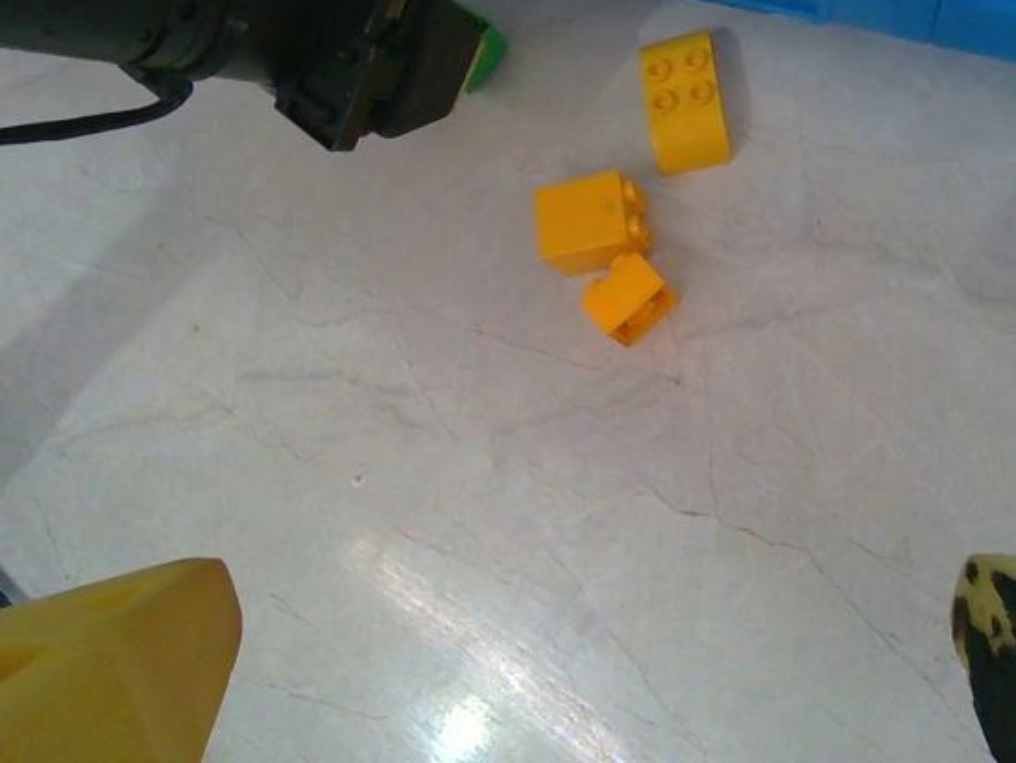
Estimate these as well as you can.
- Is the yellow square brick seen at 625,302 too wide to grasp if the fingers open to 16 mm? Answer yes or no.
- Yes.
- which way does the yellow-orange lego seen at 678,78 move in the image to get to the yellow square brick seen at 625,302, up or down?
- Down.
- Holding the camera still, in which sideways direction must the yellow-orange lego seen at 678,78 be moved to be centred in the image?
- Left.
